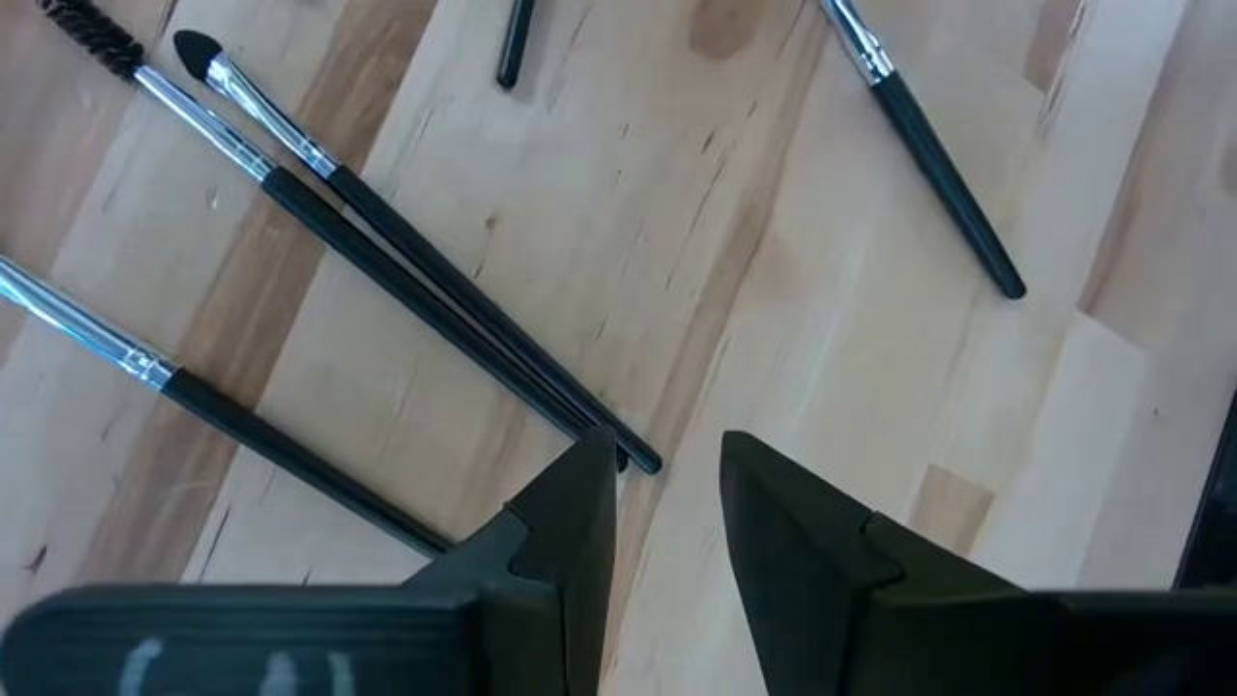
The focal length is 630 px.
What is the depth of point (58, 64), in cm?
12.1
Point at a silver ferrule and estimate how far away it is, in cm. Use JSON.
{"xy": [207, 124], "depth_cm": 12.7}
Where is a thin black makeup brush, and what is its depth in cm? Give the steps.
Position in the image: (207, 64)
Edges: (177, 33), (649, 473)
Size in the image = sqrt((649 - 177)^2 + (473 - 33)^2) = 645 px
Physical size: about 14.1 cm
Distance = focal length * physical size / size in the image = 630 * 14.1 / 645 = 13.8 cm
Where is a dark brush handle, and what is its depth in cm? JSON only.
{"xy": [895, 97], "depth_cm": 17.8}
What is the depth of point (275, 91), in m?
0.133
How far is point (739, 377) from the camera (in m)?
0.173
